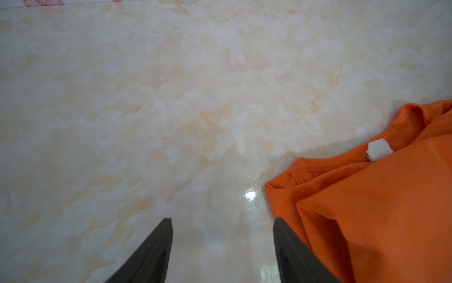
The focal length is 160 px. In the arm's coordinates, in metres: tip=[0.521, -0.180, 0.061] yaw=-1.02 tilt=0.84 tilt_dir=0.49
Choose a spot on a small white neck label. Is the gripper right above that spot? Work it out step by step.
Small white neck label: pixel (379, 149)
Going straight down, the gripper lands at: (221, 220)
Gap right in the image: about 0.161 m
Gap up in the image: about 0.060 m
Image right, in the arm's axes = (cos(yaw), sin(yaw)) = (cos(-1.02), sin(-1.02)) = (0.523, -0.852)
Image up, in the arm's axes = (-sin(yaw), cos(yaw)) = (0.852, 0.523)
Move = gap right * image right + gap up * image up = 0.161 * (0.523, -0.852) + 0.060 * (0.852, 0.523) = (0.135, -0.106) m
New position = tip + move = (0.521, -0.180) + (0.135, -0.106) = (0.656, -0.286) m
Length of the move = sqrt(0.135^2 + (-0.106)^2) = 0.172 m
Lined up (within 0.02 m)? 0.172 >= 0.02, so no
